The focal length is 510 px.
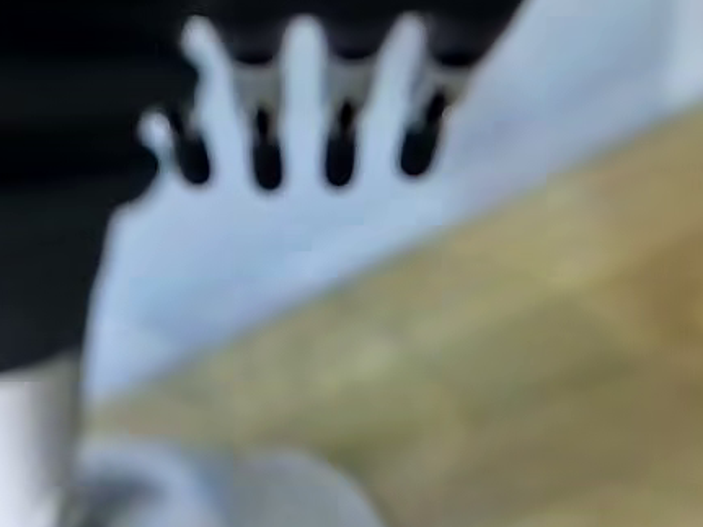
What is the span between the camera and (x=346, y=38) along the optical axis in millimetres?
92

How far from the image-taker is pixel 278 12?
8.3 cm

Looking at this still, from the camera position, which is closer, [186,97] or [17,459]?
[186,97]

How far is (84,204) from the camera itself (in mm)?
75

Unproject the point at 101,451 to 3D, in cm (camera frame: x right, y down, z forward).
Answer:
(-8.4, 6.3, 16.6)

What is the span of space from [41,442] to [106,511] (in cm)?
9.4

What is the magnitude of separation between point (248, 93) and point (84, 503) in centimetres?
13.8

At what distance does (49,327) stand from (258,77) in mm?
67

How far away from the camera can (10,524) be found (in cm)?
12.0

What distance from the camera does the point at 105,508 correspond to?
182 millimetres

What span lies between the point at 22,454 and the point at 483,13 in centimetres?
12.7

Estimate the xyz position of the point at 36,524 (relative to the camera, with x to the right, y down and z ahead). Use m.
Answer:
(-0.080, 0.066, 0.124)

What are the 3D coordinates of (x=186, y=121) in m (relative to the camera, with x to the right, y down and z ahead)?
(-0.040, -0.034, 0.123)

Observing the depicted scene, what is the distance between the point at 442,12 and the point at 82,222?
6.8 centimetres

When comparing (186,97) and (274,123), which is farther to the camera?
(274,123)

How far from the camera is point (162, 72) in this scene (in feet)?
0.208

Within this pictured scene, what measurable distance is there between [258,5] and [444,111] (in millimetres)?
57

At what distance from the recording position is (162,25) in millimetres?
60

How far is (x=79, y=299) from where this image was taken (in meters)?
0.090

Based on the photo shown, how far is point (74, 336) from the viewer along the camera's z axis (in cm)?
9.6
